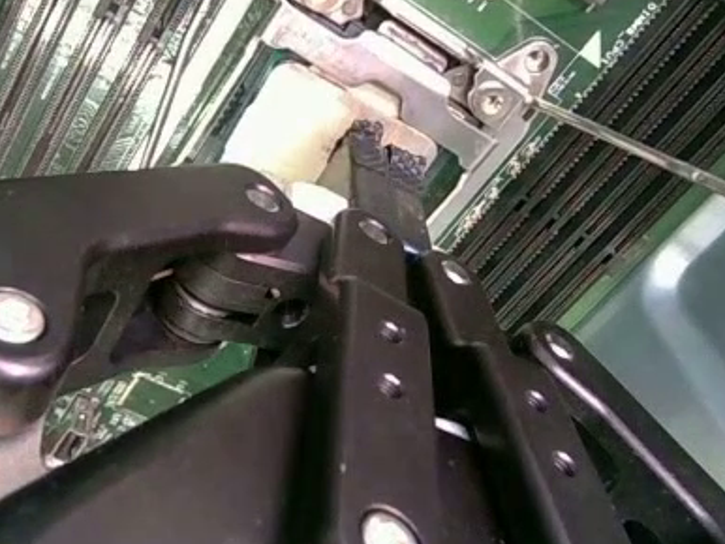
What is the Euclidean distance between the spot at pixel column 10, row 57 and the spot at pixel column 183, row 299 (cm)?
8 cm
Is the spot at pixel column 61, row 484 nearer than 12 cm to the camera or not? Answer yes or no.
yes
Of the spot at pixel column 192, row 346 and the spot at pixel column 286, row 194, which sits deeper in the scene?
the spot at pixel column 286, row 194
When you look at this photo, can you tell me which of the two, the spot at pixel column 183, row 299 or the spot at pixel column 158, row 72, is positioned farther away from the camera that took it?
the spot at pixel column 158, row 72
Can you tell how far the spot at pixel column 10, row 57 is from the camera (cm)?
15 cm
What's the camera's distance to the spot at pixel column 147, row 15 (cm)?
15 cm
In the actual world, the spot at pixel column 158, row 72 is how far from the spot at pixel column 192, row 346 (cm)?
8 cm
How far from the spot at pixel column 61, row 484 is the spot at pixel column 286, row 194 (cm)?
8 cm
